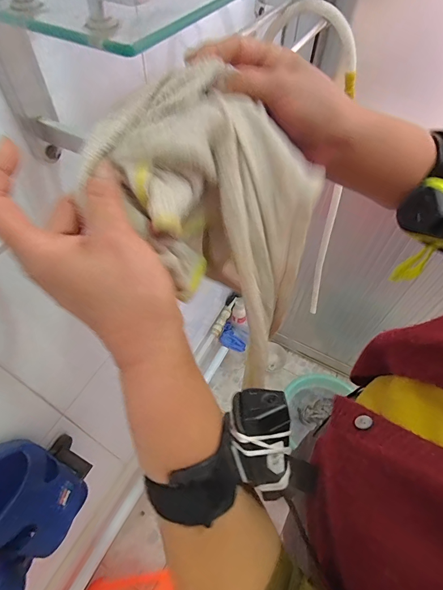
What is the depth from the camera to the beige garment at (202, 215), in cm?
24.3
